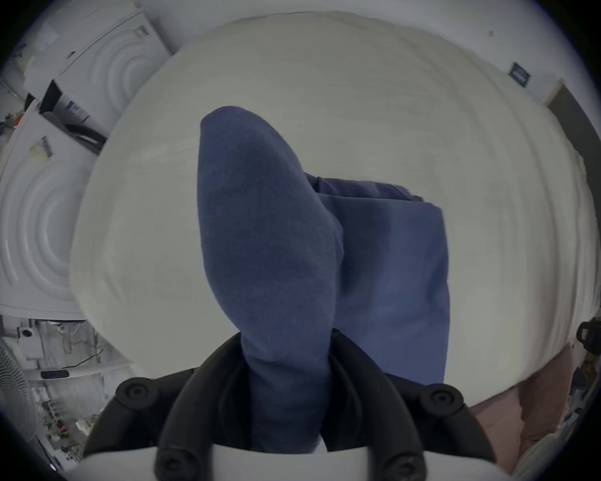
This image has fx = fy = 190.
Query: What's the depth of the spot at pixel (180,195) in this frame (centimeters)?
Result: 21
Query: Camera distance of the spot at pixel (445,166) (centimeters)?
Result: 17
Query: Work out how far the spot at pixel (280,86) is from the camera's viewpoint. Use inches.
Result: 9
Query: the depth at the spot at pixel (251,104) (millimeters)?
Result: 230
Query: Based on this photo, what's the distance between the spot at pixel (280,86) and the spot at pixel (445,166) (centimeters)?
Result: 26
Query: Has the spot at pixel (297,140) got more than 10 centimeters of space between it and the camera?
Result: yes
